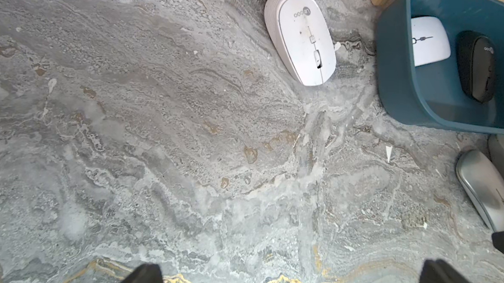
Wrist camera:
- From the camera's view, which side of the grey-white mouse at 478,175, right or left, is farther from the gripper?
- right
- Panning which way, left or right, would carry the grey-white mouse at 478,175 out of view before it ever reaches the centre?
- left
